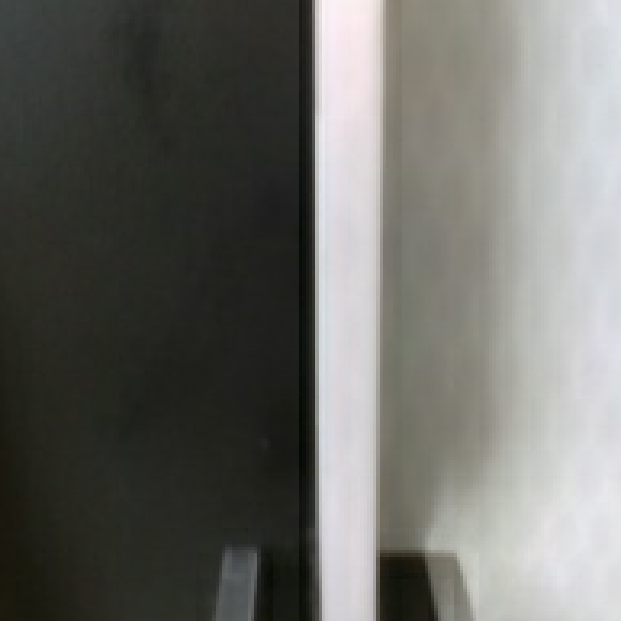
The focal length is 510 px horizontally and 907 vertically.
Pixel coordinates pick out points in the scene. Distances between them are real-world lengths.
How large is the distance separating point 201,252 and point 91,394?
2.4 cm

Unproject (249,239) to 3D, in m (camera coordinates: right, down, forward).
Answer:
(-0.011, -0.007, 0.088)

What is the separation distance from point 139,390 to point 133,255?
0.54 inches

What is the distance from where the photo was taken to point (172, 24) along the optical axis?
83mm

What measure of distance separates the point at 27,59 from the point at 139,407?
0.123ft

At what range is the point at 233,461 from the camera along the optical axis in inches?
3.68

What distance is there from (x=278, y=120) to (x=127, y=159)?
1.02 inches

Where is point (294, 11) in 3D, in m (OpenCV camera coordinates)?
(-0.003, -0.027, 0.083)

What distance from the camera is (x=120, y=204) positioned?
87 millimetres

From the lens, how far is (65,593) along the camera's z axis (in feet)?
0.32

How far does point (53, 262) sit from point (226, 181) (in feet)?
0.10

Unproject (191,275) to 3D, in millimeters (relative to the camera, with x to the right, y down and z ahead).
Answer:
(-21, -3, 89)

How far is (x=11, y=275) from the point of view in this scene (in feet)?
0.29

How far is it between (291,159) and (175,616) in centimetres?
5.3

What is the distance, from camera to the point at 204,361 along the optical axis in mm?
91

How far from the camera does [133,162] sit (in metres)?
0.09

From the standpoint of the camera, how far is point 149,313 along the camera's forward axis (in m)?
0.09

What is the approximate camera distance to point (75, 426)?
91mm
